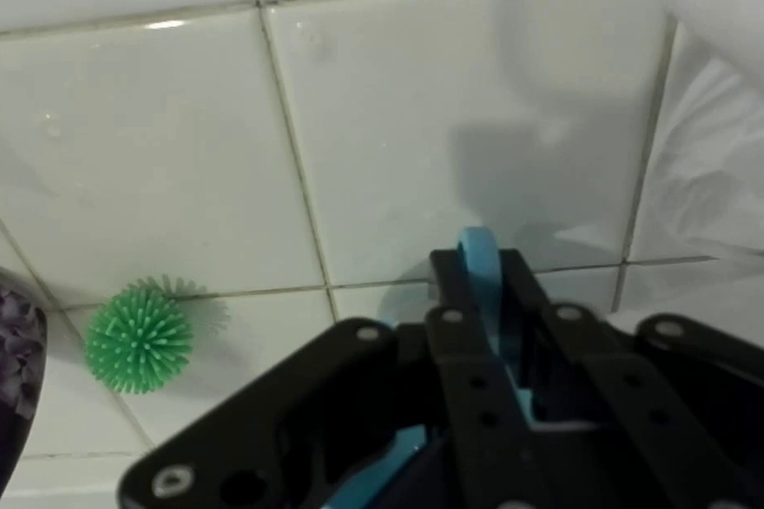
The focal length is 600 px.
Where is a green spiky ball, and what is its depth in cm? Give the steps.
Position in the image: (138, 337)
Edge pixels: (107, 302), (166, 381)
Span in the image = √((166 - 107)² + (381 - 302)²) = 99 px
True span ≈ 3.6 cm
Distance from the camera = focal length × true span / span in the image = 600 × 3.6 / 99 = 21.8 cm
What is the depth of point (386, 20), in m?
0.17
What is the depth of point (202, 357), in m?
0.26
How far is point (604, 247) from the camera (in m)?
0.22
